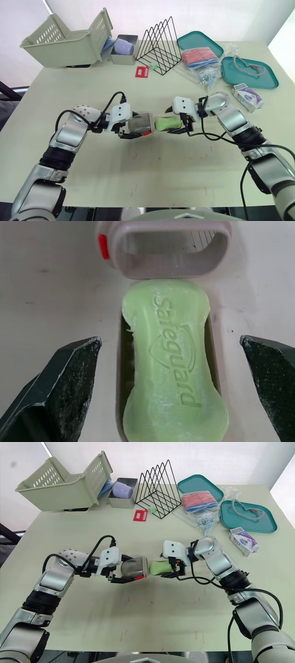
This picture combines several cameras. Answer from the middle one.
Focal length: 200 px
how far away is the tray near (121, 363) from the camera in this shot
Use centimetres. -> Approximately 12.6 centimetres.
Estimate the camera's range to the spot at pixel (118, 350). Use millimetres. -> Around 131 millimetres.
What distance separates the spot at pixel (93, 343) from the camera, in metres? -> The spot at pixel (93, 343) sits about 0.093 metres away.
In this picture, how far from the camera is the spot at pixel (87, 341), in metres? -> It's 0.088 metres away.
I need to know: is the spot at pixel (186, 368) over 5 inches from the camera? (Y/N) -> N
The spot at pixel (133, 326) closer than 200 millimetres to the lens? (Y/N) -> Y
